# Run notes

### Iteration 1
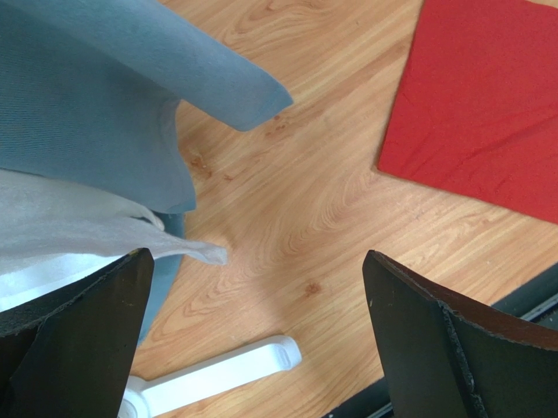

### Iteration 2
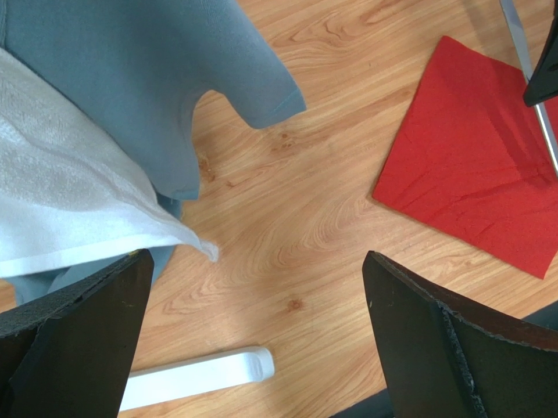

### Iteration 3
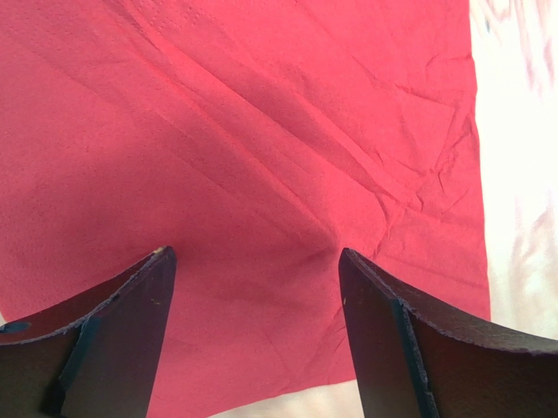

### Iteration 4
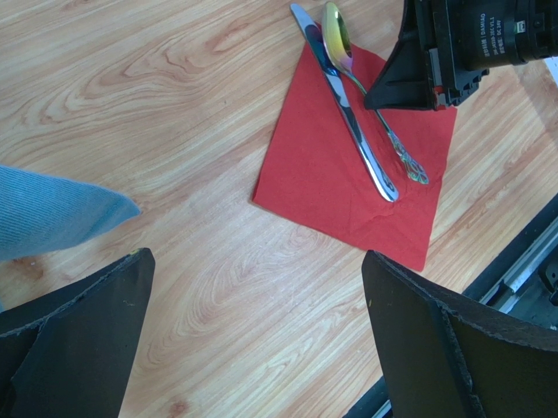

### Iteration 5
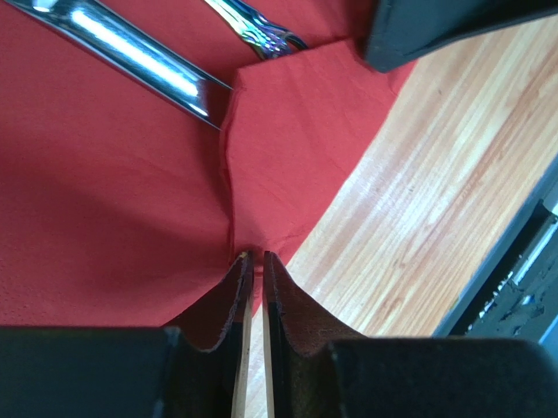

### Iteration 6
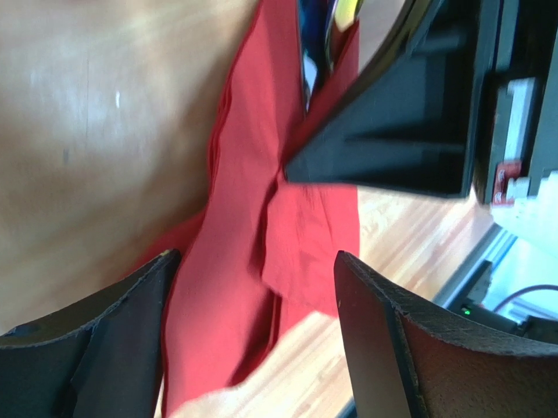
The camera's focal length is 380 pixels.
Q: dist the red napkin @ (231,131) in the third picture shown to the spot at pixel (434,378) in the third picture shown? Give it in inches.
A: 3.9in.
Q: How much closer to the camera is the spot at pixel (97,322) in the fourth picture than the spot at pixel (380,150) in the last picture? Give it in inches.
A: 2.7in.
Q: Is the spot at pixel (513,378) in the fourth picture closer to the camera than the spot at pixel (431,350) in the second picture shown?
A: Yes.
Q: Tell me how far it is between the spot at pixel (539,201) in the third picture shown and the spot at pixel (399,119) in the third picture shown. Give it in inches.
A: 3.3in.
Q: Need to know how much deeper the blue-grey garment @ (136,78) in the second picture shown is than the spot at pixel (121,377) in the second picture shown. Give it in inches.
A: 2.6in.
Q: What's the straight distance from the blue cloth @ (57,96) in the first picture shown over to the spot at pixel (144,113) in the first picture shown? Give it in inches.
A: 3.5in.
